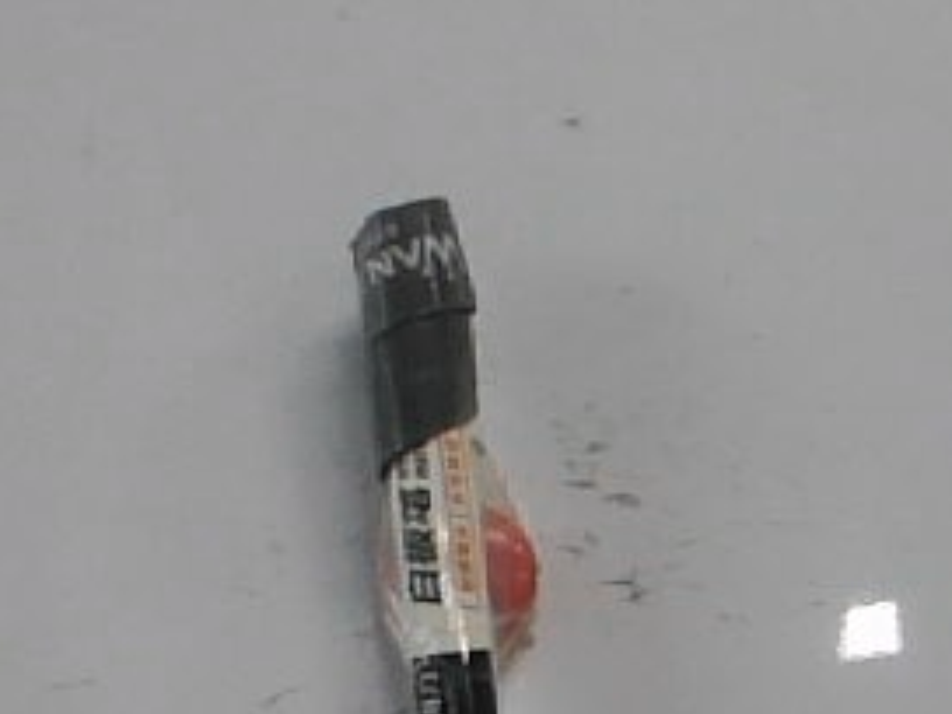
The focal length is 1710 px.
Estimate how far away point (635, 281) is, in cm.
33.4
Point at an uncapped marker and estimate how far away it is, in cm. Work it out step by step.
Location: (442, 638)
Edge pixels: (388, 597), (489, 588)
Size in the image = √((489 - 388)² + (597 - 588)²) = 101 px
Actual size ≈ 1.8 cm
Depth = focal length · actual size / size in the image = 1710 · 1.8 / 101 = 30.5 cm
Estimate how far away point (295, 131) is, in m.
0.341
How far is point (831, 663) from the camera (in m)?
0.325
